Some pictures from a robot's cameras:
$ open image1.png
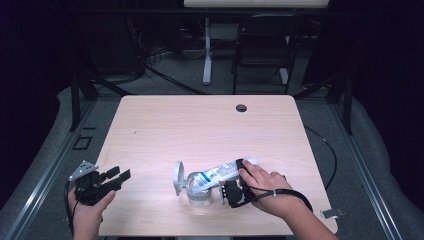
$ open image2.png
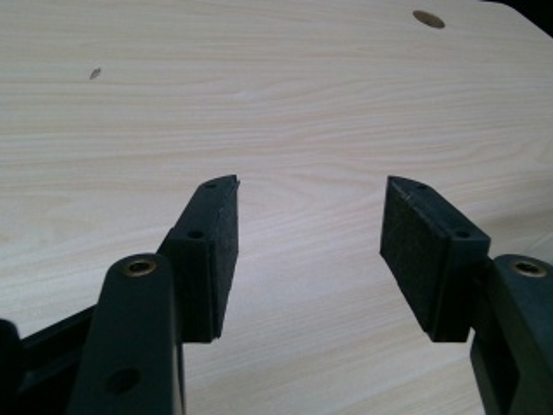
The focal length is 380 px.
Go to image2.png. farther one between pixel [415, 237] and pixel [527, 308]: pixel [415, 237]
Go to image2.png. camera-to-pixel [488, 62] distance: 19 inches
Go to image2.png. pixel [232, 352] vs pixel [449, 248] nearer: pixel [449, 248]
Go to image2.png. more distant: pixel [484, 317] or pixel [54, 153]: pixel [54, 153]
